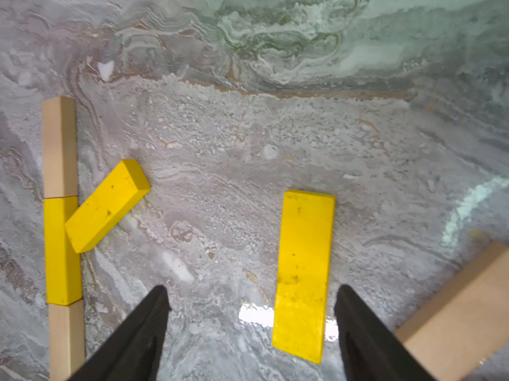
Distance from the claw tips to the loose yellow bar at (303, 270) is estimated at 0.066 m.
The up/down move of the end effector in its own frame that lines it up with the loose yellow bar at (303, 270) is 0.036 m down.
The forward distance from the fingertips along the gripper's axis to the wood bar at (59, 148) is 0.151 m.
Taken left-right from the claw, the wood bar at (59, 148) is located 0.179 m left.
